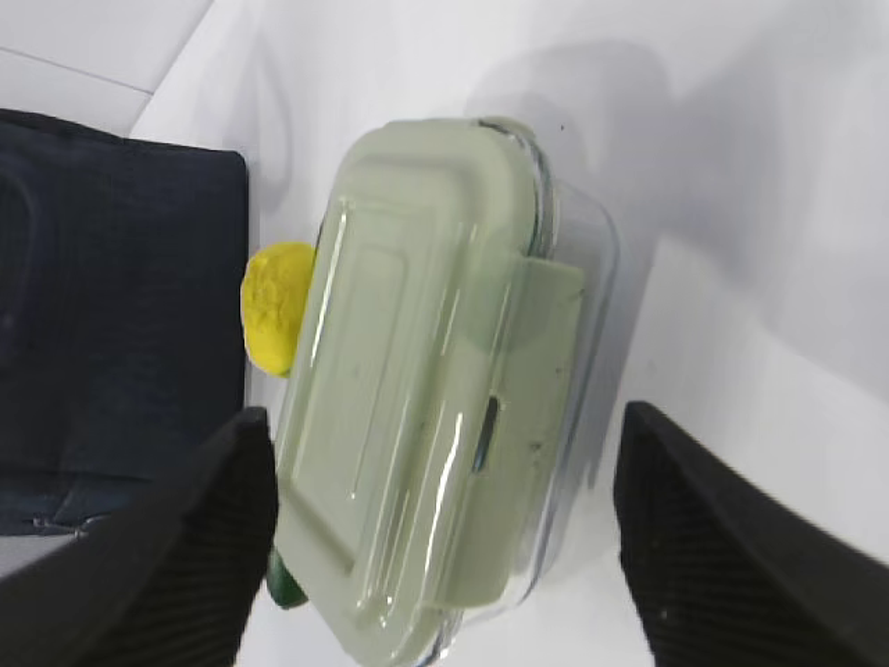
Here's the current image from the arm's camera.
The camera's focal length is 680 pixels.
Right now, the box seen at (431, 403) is 4.1 cm from the gripper tips.
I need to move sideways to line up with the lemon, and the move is 7.0 cm left.
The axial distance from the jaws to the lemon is 18.2 cm.
